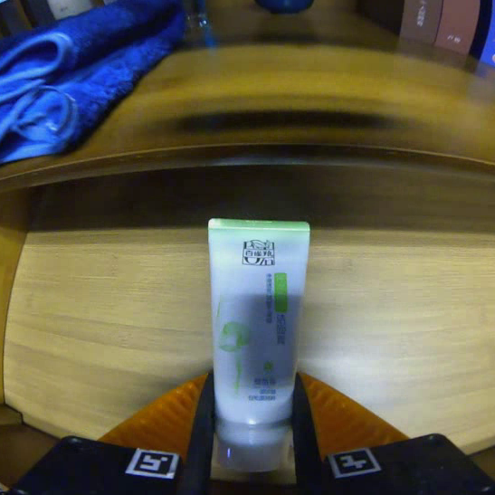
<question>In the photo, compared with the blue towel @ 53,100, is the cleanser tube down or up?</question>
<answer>down</answer>
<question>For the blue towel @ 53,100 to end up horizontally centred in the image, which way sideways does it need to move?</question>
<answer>right</answer>
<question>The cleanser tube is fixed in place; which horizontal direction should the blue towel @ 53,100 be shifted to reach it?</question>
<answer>right</answer>
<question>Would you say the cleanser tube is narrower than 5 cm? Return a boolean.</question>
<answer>true</answer>
